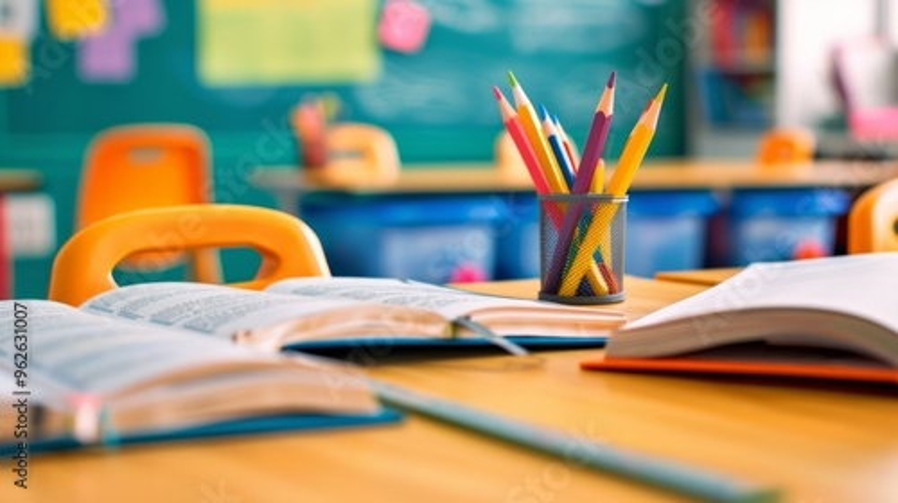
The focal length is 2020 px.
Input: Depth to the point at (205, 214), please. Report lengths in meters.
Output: 1.73 m
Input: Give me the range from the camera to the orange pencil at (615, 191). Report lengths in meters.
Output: 1.53 m
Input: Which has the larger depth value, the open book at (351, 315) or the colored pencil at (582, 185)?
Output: the colored pencil
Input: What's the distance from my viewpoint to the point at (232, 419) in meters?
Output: 1.10 m
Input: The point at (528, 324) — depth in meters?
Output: 1.35 m
